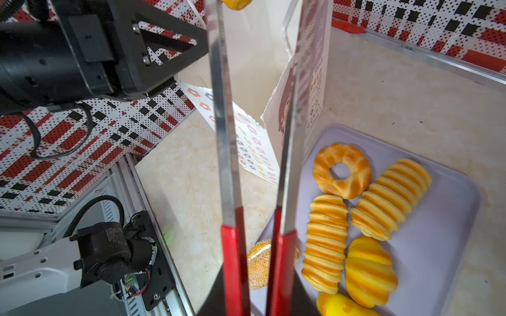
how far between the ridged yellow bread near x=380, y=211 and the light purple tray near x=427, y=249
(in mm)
92 mm

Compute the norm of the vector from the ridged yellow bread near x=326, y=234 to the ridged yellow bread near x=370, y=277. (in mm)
74 mm

